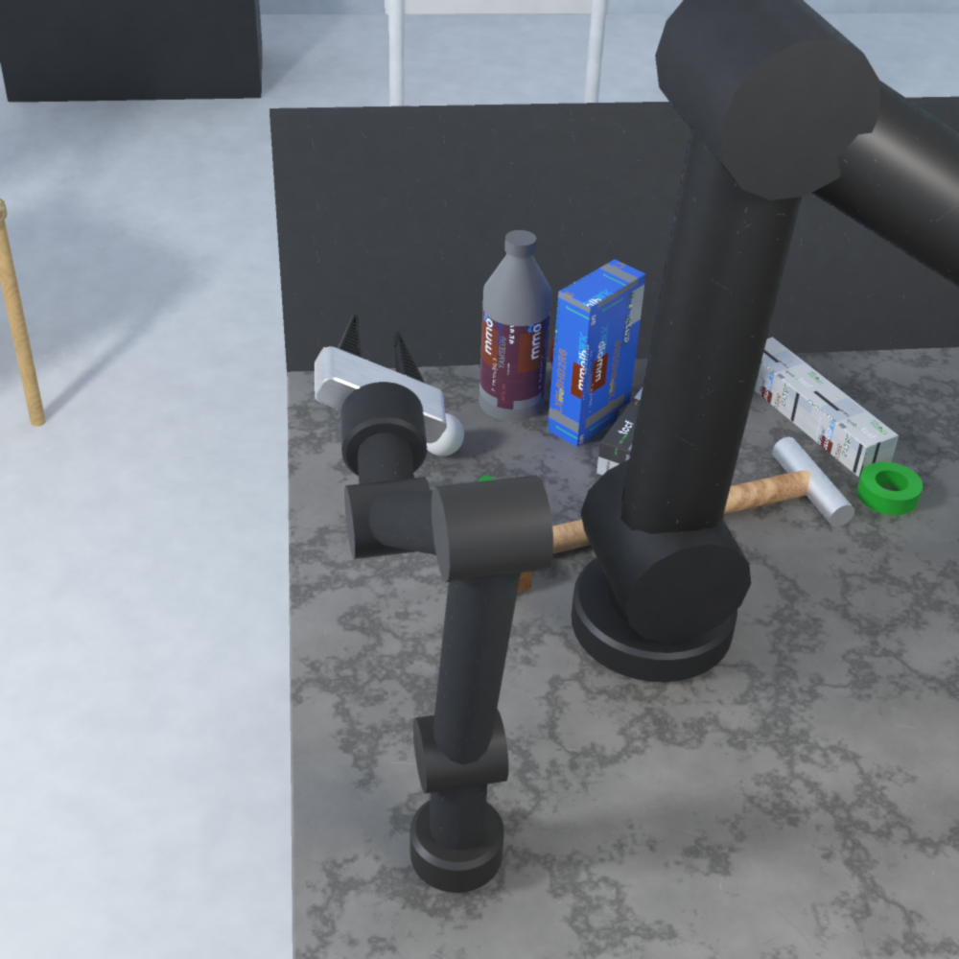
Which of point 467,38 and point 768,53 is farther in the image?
point 467,38

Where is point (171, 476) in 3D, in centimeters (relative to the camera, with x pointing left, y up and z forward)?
(56.3, 0.6, 257.0)

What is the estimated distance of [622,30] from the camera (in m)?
4.263

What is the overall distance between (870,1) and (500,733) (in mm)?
4029

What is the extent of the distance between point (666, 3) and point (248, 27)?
1.392 metres

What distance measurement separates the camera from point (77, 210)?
3.310 meters

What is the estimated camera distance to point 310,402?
1471 mm

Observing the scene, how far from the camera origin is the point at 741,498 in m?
1.341

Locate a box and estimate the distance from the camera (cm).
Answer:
(823,409), 142.5 cm

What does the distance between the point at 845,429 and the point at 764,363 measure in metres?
0.127

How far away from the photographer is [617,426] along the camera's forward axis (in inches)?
54.74

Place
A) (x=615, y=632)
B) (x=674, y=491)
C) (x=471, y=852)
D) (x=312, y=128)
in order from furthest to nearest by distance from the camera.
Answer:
(x=312, y=128)
(x=615, y=632)
(x=674, y=491)
(x=471, y=852)

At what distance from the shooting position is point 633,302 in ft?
4.517

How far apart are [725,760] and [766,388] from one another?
502mm

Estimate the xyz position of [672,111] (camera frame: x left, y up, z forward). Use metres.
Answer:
(-0.231, 0.440, 1.687)

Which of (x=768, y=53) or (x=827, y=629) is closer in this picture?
(x=768, y=53)

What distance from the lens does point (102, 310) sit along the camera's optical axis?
2986 millimetres

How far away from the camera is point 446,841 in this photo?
1.002 m
